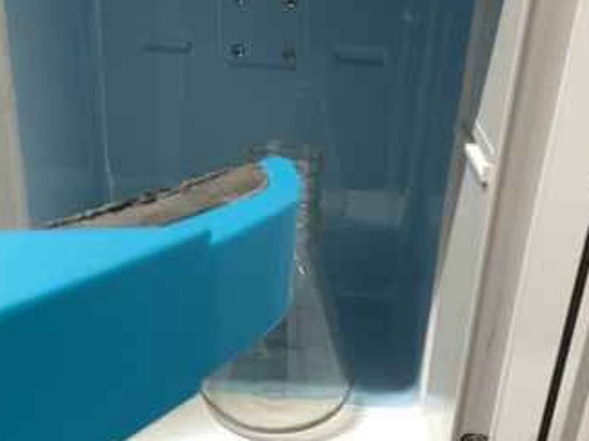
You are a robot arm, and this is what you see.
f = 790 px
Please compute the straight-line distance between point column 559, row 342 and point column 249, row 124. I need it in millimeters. 265
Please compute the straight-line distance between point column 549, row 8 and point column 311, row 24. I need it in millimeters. 219
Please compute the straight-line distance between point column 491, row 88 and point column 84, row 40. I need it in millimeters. 250
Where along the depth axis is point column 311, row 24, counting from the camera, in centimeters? 46.0
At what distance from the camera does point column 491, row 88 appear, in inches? 11.7
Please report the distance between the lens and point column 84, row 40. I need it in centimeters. 45.2
